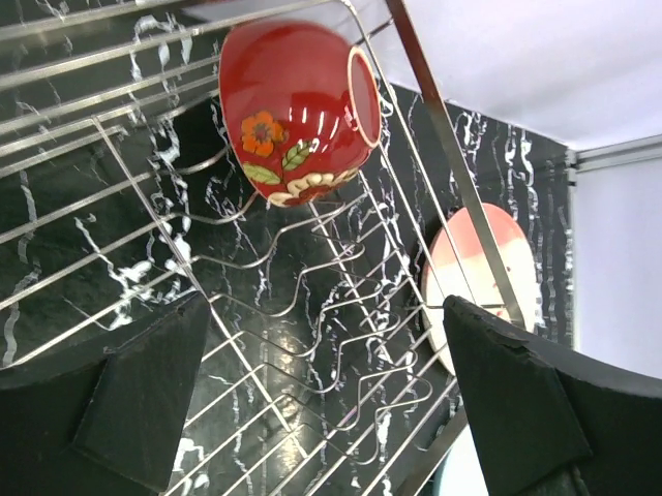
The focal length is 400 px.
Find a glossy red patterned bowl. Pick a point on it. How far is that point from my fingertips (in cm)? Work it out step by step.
Where the fingertips would meet: pixel (327, 304), depth ~ 14.9 cm
Glossy red patterned bowl: pixel (300, 98), depth ~ 21.0 cm
Ahead = object depth - fingertip depth = 21.0 - 14.9 = 6.1 cm
Right of the fingertips ~ -1.5 cm
Down from the fingertips ~ -9.9 cm
Total distance = sqrt(ahead**2 + right**2 + down**2) = sqrt(6.1**2 + (-1.5)**2 + (-9.9)**2) = 11.7 cm
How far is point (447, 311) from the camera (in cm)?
14.9
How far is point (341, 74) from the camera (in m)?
0.213
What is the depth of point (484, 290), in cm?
47.6
